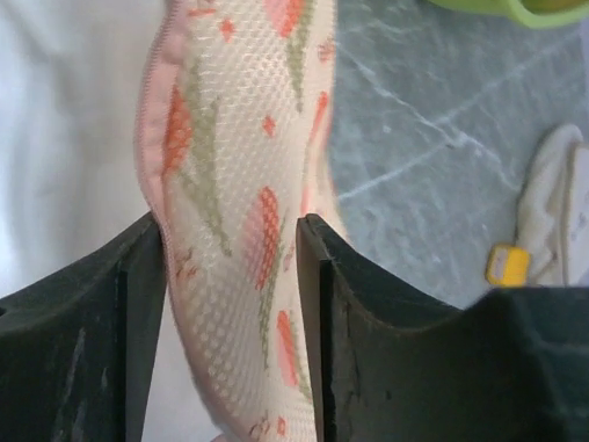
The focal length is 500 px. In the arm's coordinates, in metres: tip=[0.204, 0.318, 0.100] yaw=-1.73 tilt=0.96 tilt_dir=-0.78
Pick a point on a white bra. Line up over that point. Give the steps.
White bra: pixel (7, 59)
Where the gripper would land: (233, 224)
Error right in the image ≈ -0.037 m
Error up in the image ≈ 0.051 m
Image right, in the arm's axes = (cos(yaw), sin(yaw)) = (cos(-1.73), sin(-1.73)) = (-0.159, -0.987)
Image up, in the arm's axes = (-sin(yaw), cos(yaw)) = (0.987, -0.159)
Move = error right × image right + error up × image up = -0.037 × (-0.159, -0.987) + 0.051 × (0.987, -0.159) = (0.056, 0.028) m
Goal = tip + move = (0.204, 0.318) + (0.056, 0.028) = (0.260, 0.346) m
Length of the move = √(0.056² + 0.028²) = 0.063 m
Lined up before moving (within 0.02 m)? 0.063 ≥ 0.02, so no
